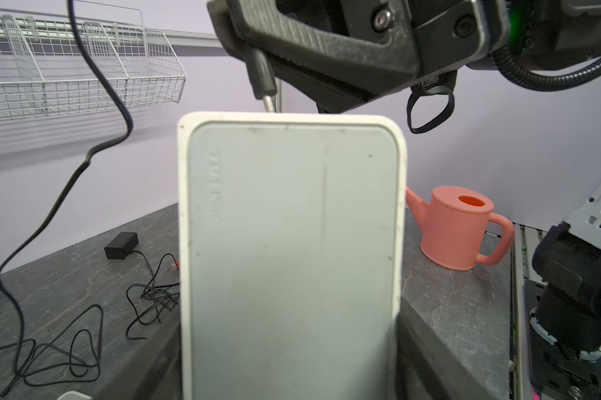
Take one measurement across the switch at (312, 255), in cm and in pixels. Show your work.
Physical size ≈ 7.1 cm
Edge pixels: (179, 255), (401, 255)
Apparent size = 401 - 179 = 222 px
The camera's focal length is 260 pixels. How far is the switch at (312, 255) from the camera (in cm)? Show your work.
Distance from the camera = focal length * physical size / apparent size = 260 * 7.1 / 222 = 8.3 cm
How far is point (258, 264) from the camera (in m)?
0.081
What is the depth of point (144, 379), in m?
0.064
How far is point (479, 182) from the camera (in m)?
0.632
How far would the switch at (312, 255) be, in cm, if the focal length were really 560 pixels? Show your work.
Distance from the camera = focal length * physical size / apparent size = 560 * 7.1 / 222 = 17.9 cm
